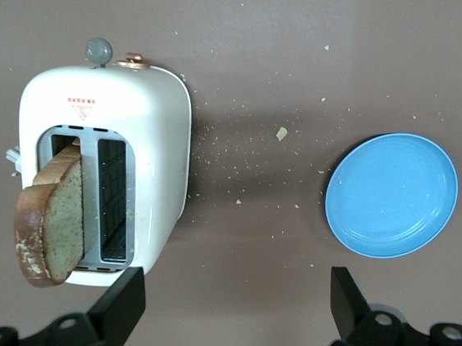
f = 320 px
**Question:** For a student exercise: find the displacement, in the gripper frame, from the fingertips to the bread slice.
(A) 15.5 centimetres to the left / 0.6 centimetres up / 8.2 centimetres forward (B) 15.5 centimetres to the right / 0.6 centimetres up / 8.2 centimetres forward
**Answer:** A

**Question:** Left/right offset of the toaster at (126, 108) with respect to the end effector?
(A) 10.7 centimetres to the right (B) 10.7 centimetres to the left
**Answer:** B

**Question:** In 3D, how far are the fingertips from the blue plate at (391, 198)?
(A) 38.4 centimetres (B) 25.4 centimetres
**Answer:** A

